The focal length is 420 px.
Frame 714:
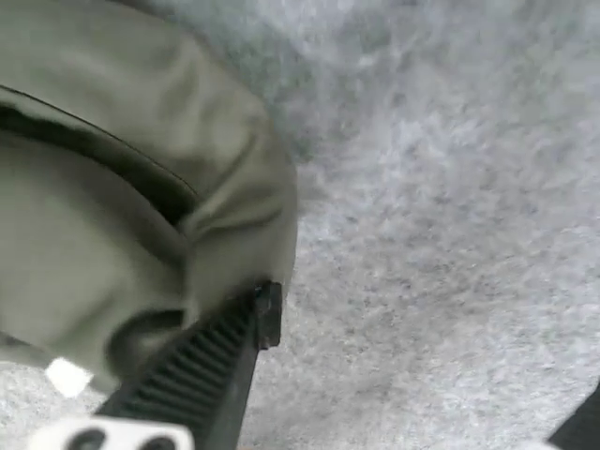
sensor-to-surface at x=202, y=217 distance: 6.1 inches
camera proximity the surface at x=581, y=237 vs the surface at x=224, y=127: the surface at x=224, y=127
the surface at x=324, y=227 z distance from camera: 7.2 inches
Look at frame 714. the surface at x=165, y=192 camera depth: 6.2 inches
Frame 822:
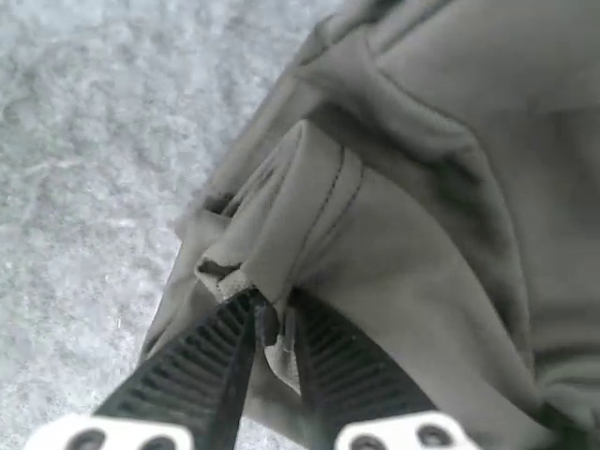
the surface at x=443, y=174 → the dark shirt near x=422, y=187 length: 0.3 inches
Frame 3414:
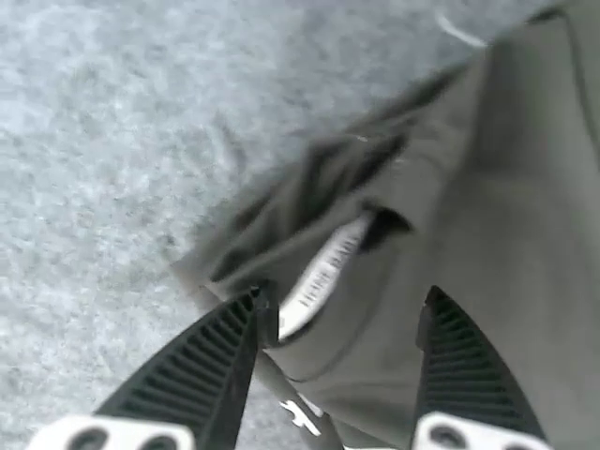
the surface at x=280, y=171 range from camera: 5.6 inches
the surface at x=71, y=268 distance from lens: 6.2 inches
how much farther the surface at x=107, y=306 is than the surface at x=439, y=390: 2.9 inches
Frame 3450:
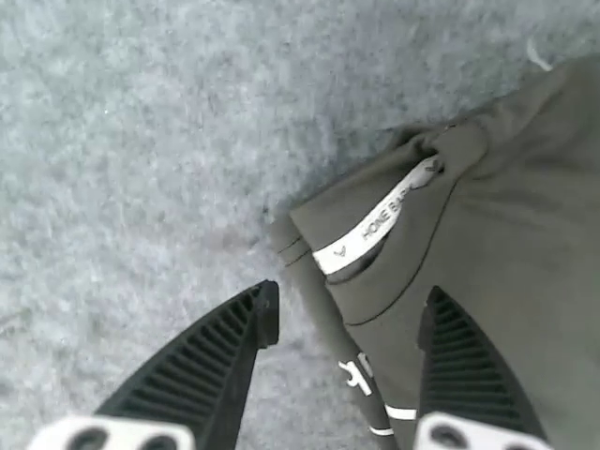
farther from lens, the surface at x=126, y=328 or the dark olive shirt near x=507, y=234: the surface at x=126, y=328
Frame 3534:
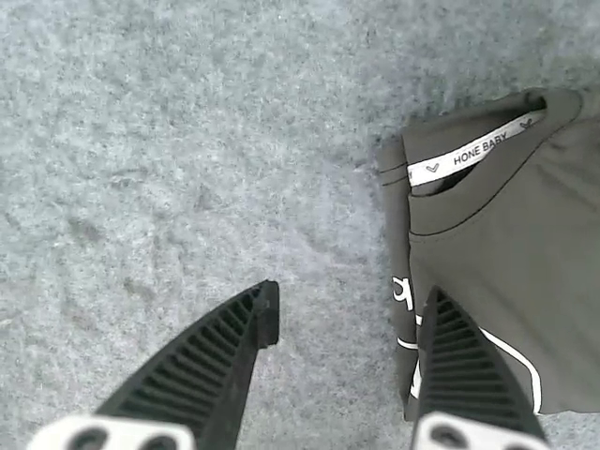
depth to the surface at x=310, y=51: 7.8 inches
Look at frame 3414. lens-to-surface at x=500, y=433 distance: 2.9 inches
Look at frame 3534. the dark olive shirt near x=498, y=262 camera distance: 8.0 inches
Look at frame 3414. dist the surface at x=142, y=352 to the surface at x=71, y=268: 1.6 inches
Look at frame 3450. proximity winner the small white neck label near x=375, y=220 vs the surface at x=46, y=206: the small white neck label near x=375, y=220
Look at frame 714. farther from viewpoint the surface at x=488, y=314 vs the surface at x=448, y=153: the surface at x=488, y=314
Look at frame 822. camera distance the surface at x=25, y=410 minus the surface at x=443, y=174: 2.5 inches
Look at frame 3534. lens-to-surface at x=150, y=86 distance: 8.0 inches
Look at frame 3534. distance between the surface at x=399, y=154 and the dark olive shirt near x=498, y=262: 2.8 inches
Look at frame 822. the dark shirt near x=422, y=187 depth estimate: 5.6 inches
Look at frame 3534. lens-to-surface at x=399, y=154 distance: 8.0 inches
